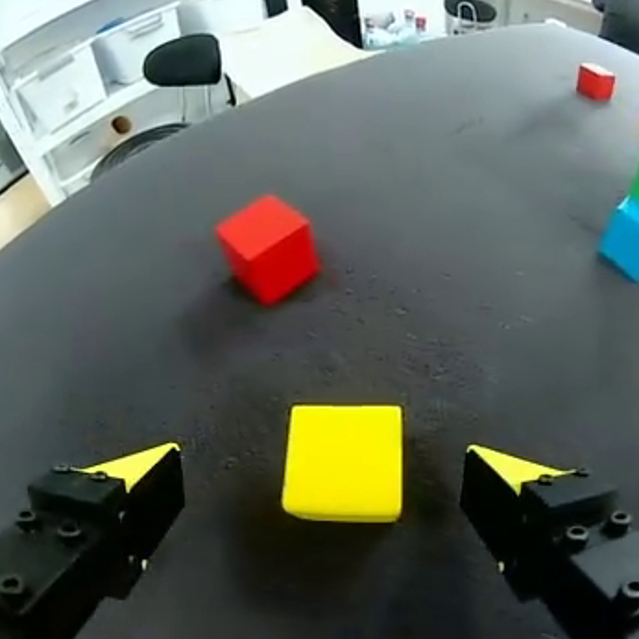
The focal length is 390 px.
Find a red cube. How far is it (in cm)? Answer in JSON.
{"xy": [268, 244], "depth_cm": 15.2}
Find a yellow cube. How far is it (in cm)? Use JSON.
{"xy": [342, 477], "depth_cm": 9.5}
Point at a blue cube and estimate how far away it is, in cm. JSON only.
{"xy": [638, 235], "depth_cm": 13.7}
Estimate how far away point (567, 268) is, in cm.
16.1
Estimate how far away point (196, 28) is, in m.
1.088
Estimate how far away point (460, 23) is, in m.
1.664
